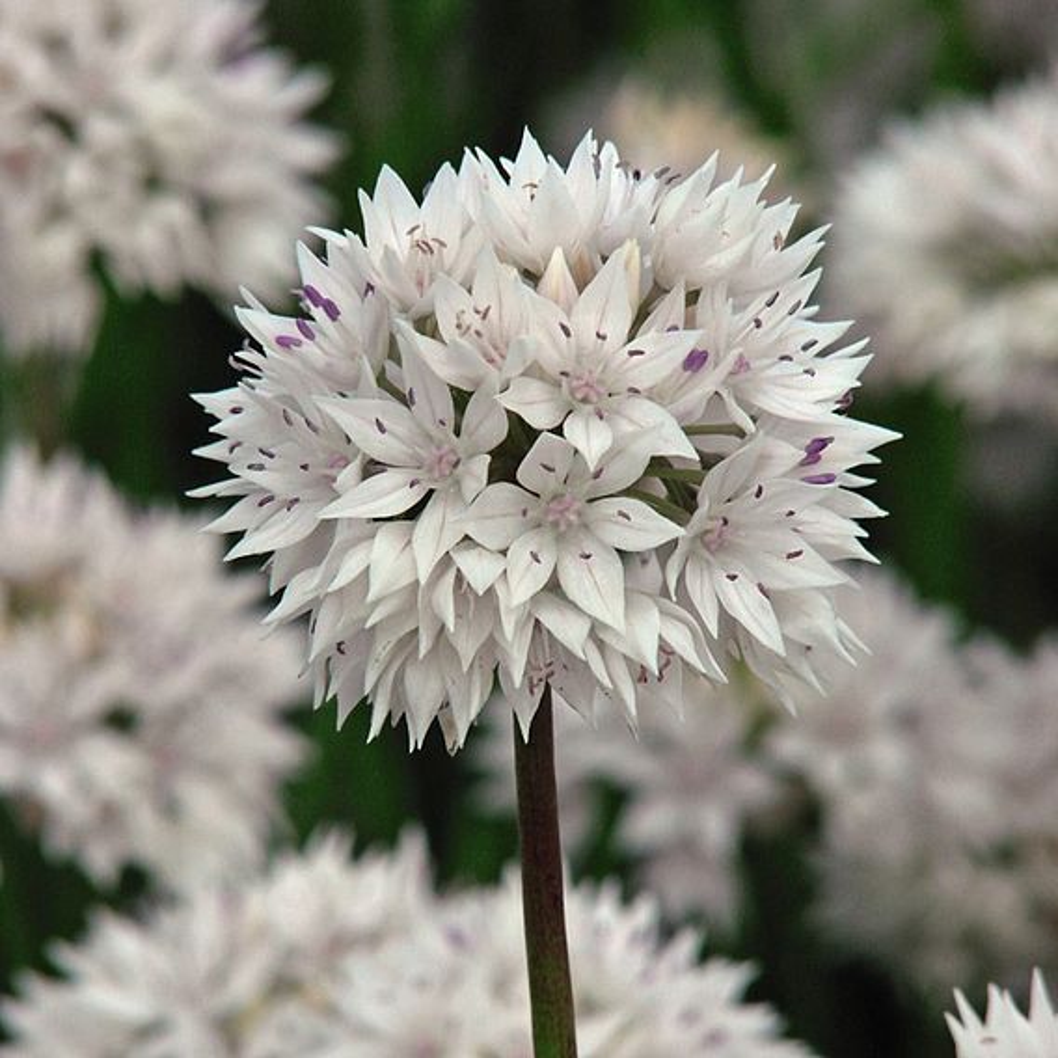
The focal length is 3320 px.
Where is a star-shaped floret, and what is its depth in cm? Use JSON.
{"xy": [418, 455], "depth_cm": 25.9}
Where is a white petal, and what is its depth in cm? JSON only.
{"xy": [608, 302], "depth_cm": 26.1}
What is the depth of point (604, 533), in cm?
26.2
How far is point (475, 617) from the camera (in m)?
0.259
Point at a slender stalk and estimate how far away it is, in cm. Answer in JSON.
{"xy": [544, 889], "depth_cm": 25.5}
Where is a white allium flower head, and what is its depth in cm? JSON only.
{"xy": [552, 442], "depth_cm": 25.7}
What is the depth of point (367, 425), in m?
0.260
